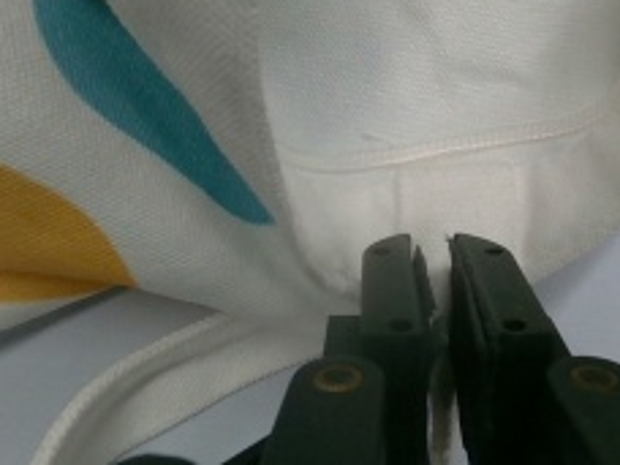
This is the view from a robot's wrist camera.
Out of the white handle strap near column 137, row 382 and the white fabric near column 411, row 55, which one is the farther away? white fabric
Depth-wise, which is further back, the point at column 553, row 455 or the point at column 39, row 254? point at column 39, row 254
How far does the camera sit from the point at column 178, row 425 (cm)? Just the number. 11.2
What's the camera's distance to the point at column 558, row 183 (cm)? Just the number. 12.4
What's the front-to-back distance from the point at column 485, row 256 to the point at column 47, row 352, relative to the camera (cm)? Just the number. 3.3
